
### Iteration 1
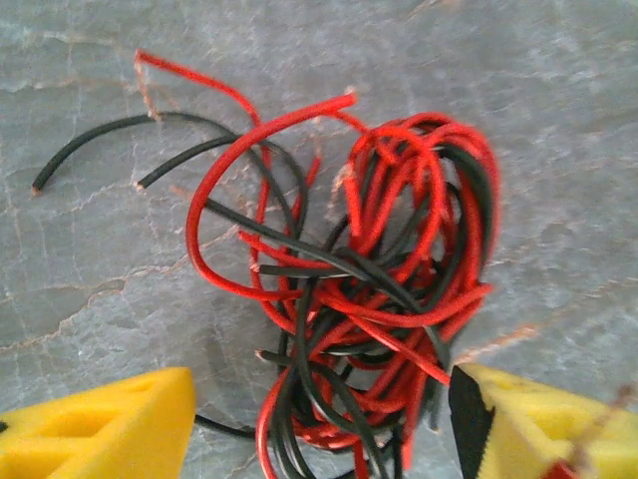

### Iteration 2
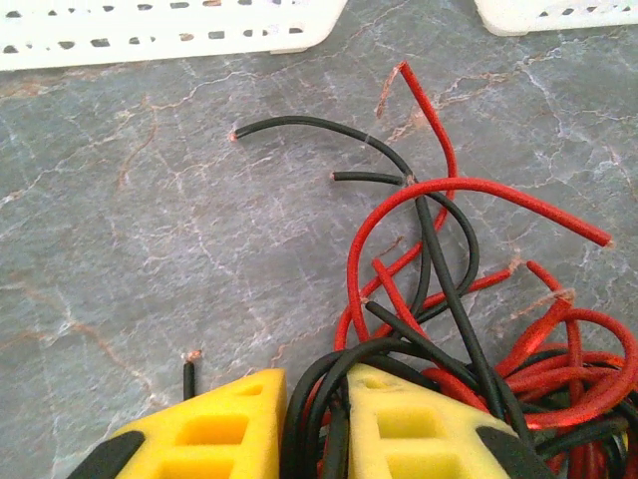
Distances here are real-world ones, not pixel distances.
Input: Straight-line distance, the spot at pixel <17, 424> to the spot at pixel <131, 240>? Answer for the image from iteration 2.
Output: It's about 6.1 centimeters.
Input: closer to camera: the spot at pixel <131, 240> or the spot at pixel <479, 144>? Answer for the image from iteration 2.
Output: The spot at pixel <131, 240> is closer to the camera.
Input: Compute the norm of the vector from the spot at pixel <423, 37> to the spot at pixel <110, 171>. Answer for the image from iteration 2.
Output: Estimated: 15.4 centimeters.
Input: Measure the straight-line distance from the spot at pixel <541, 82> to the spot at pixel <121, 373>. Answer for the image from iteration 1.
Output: About 23.1 centimeters, straight-line.
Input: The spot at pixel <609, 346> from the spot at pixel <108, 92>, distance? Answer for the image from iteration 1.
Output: roughly 24.4 centimeters
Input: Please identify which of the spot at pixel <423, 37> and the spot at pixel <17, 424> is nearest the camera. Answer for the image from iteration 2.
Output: Should be the spot at pixel <17, 424>.
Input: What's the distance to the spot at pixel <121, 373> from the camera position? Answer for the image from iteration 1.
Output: Around 13.7 centimeters.
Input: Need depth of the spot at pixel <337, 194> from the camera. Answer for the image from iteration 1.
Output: It's 16.5 centimeters away.
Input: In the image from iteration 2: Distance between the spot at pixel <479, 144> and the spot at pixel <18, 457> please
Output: I'd say 19.0 centimeters.
